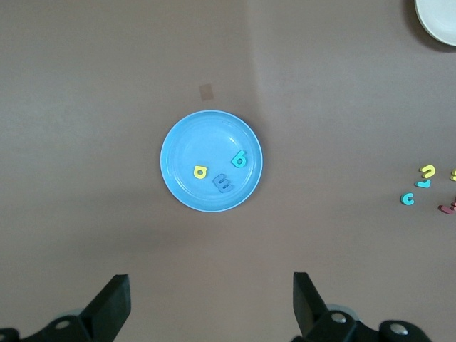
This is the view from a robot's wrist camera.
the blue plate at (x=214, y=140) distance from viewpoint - 0.547 m
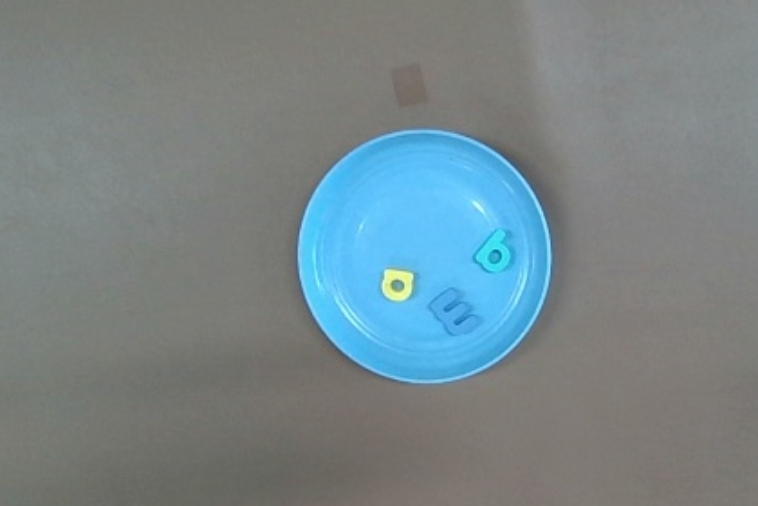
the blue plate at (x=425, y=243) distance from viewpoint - 0.563 m
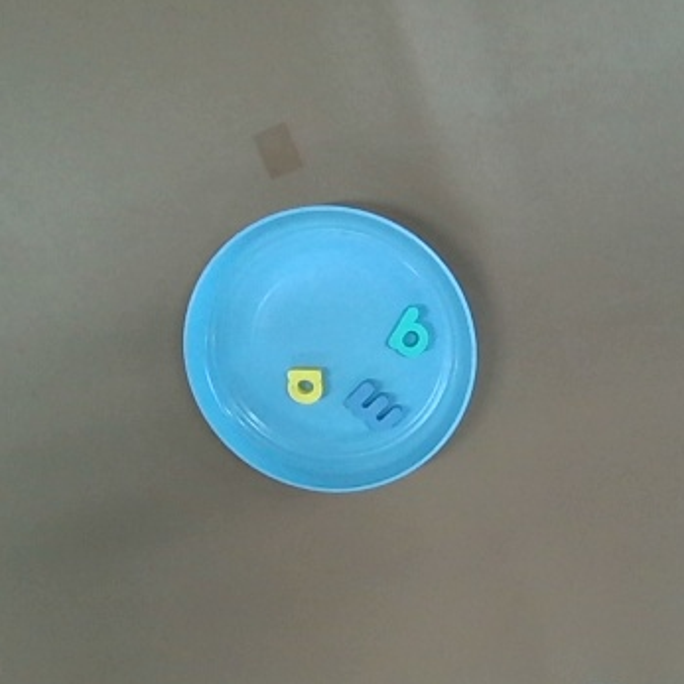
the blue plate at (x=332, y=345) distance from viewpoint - 0.532 m
